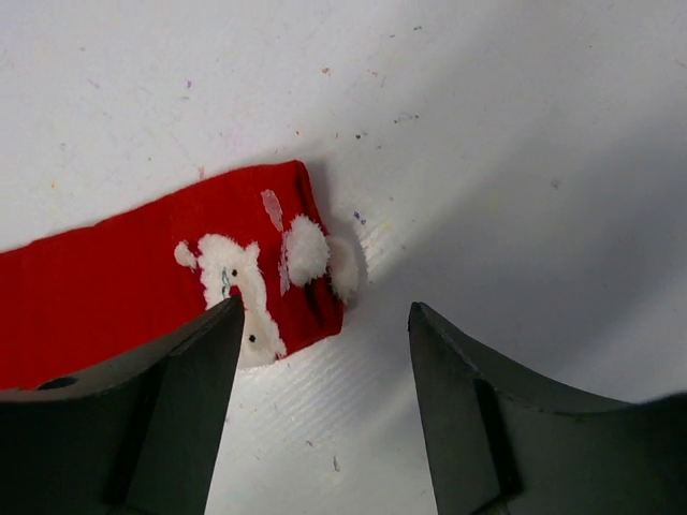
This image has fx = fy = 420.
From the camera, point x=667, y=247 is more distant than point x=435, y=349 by 33 millimetres.
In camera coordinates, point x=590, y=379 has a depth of 153 millimetres.
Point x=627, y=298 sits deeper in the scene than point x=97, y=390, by 79 millimetres.
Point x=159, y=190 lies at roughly 202 millimetres from the camera.
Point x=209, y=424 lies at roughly 115 millimetres from the camera.
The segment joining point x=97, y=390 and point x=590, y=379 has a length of 158 millimetres.
